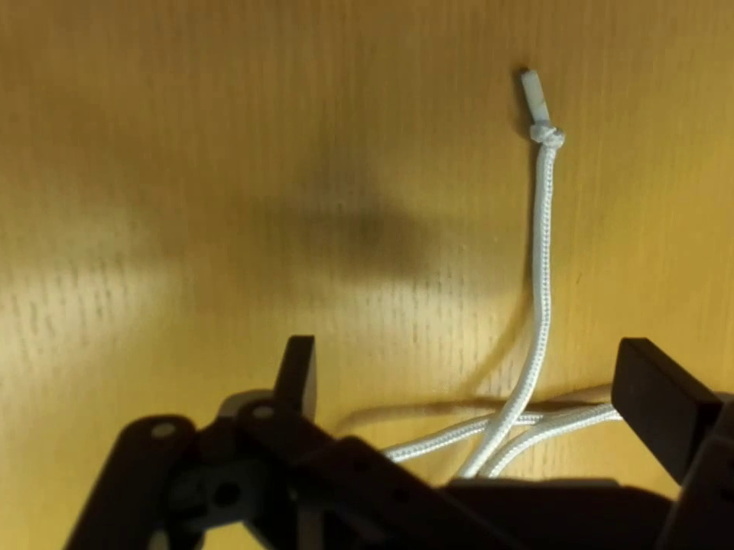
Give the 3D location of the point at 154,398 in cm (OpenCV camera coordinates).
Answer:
(-7.6, 4.4, 20.1)

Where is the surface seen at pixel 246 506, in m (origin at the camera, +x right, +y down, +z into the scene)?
(-0.025, 0.048, 0.115)

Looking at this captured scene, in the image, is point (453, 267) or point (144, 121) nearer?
point (144, 121)

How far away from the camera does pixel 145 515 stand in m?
0.085

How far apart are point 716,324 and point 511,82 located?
15.7cm

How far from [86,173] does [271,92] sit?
0.065 metres

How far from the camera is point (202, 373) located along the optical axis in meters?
0.204

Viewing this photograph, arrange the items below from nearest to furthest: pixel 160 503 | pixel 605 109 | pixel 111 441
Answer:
pixel 160 503 < pixel 111 441 < pixel 605 109

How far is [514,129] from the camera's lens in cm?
21.8

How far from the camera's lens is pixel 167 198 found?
0.187 meters

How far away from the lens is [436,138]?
8.26 inches

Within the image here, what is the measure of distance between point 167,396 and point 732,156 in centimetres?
25.8

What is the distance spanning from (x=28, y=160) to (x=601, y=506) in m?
0.180

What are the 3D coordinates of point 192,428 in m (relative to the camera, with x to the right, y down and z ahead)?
(-0.034, 0.030, 0.109)

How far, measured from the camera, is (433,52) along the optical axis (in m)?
0.203

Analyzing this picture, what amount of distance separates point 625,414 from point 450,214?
0.317 ft

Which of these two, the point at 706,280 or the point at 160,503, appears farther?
the point at 706,280

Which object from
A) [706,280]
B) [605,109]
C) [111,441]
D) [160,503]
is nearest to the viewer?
[160,503]

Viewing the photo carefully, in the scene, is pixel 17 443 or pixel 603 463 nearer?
pixel 17 443

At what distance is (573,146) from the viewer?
22.7 centimetres

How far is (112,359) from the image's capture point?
194 millimetres

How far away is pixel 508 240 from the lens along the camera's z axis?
0.228m

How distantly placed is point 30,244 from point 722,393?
12.05 inches
